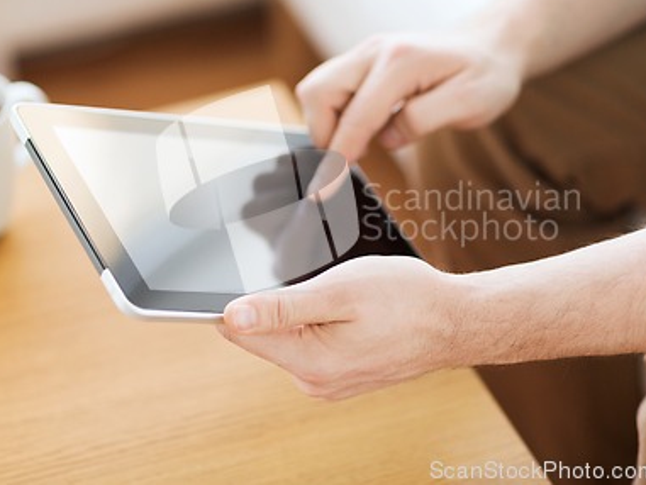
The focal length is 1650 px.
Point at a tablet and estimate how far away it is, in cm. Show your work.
Position in the image: (200, 206)
Opposite edges: (41, 172), (414, 250)
Span in the image = sqrt((414 - 41)**2 + (250 - 172)**2) = 381 px
Actual span ~ 22.6 cm
Distance from the camera = focal length * actual span / span in the image = 1650 * 22.6 / 381 = 97.9 cm
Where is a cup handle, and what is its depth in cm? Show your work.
Position in the image: (17, 97)
Opposite edges: (21, 167), (24, 82)
Span in the image = sqrt((24 - 21)**2 + (167 - 82)**2) = 85 px
Actual span ~ 5.7 cm
Distance from the camera = focal length * actual span / span in the image = 1650 * 5.7 / 85 = 110.6 cm
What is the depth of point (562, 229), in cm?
120.2
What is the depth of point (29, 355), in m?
1.013
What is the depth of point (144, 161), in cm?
98.9
